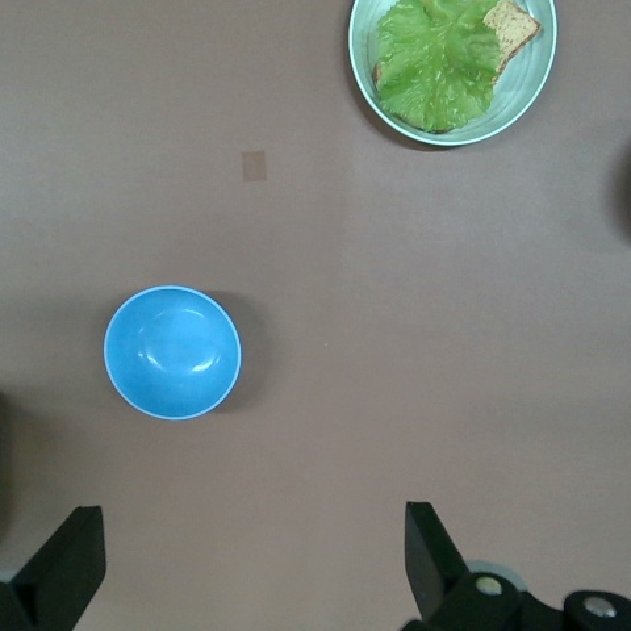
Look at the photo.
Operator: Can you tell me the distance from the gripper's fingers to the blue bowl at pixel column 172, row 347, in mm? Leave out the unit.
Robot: 400
